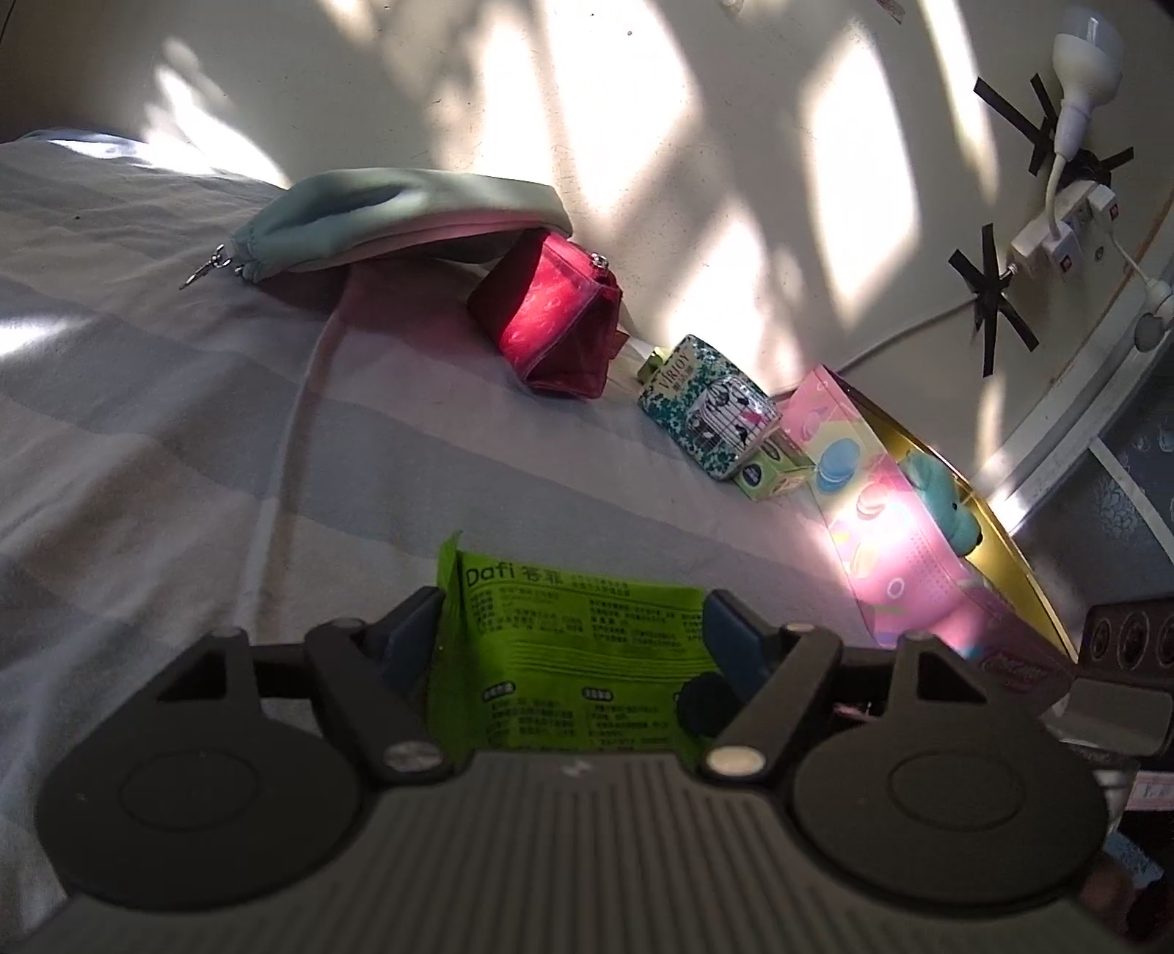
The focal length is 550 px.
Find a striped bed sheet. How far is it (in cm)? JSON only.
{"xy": [183, 411], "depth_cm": 15.3}
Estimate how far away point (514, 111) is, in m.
0.334
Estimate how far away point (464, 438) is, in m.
0.229
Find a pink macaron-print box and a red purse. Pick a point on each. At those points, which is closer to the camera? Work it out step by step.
Pink macaron-print box: pixel (888, 514), depth ≈ 31.5 cm
Red purse: pixel (558, 315), depth ≈ 27.4 cm
Comparison: 27.4 < 31.5
Closer: red purse
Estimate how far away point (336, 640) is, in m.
0.089
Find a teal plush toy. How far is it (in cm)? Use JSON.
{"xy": [946, 506], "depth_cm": 30.2}
